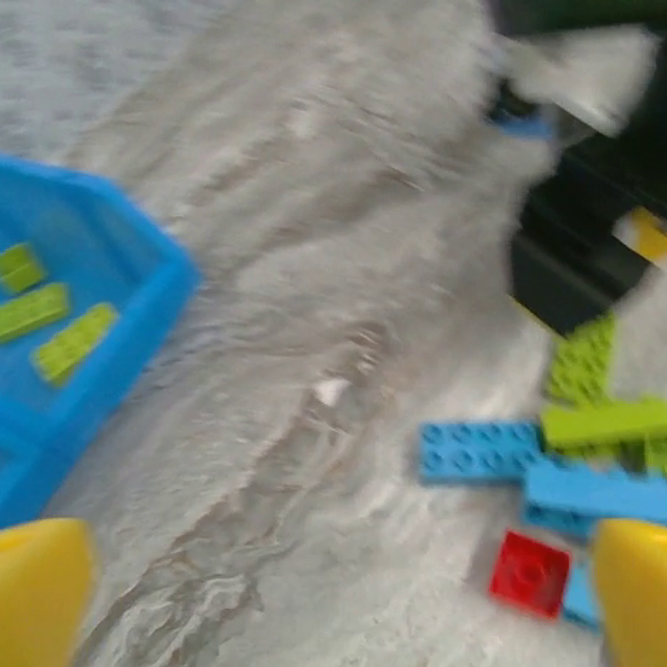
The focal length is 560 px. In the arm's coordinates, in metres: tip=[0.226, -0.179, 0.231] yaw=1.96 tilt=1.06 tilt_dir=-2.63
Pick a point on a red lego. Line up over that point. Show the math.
Red lego: pixel (531, 568)
Where the gripper would land: (442, 664)
Offset right in the picture: about 0.047 m
Offset up in the picture: about 0.039 m
Picture right, in the arm's axes = (cos(yaw), sin(yaw)) = (cos(1.96), sin(1.96)) = (-0.379, 0.925)
Picture up, in the arm's axes = (-sin(yaw), cos(yaw)) = (-0.925, -0.379)
Move = offset right * picture right + offset up * picture up = 0.047 * (-0.379, 0.925) + 0.039 * (-0.925, -0.379) = (-0.054, 0.029) m
Goal = tip + move = (0.226, -0.179) + (-0.054, 0.029) = (0.172, -0.150) m
Length of the move = sqrt((-0.054)^2 + 0.029^2) = 0.061 m
Already lined up (within 0.02 m)? 0.061 >= 0.02, so no
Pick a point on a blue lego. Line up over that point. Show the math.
Blue lego: pixel (458, 451)
Where the gripper would land: (442, 664)
Offset right in the picture: about 0.020 m
Offset up in the picture: about 0.100 m
Picture right, in the arm's axes = (cos(yaw), sin(yaw)) = (cos(1.96), sin(1.96)) = (-0.379, 0.925)
Picture up, in the arm's axes = (-sin(yaw), cos(yaw)) = (-0.925, -0.379)
Move = offset right * picture right + offset up * picture up = 0.020 * (-0.379, 0.925) + 0.100 * (-0.925, -0.379) = (-0.100, -0.019) m
Goal = tip + move = (0.226, -0.179) + (-0.100, -0.019) = (0.126, -0.198) m
Length of the move = sqrt((-0.100)^2 + (-0.019)^2) = 0.102 m
Already lined up (within 0.02 m)? 0.102 >= 0.02, so no
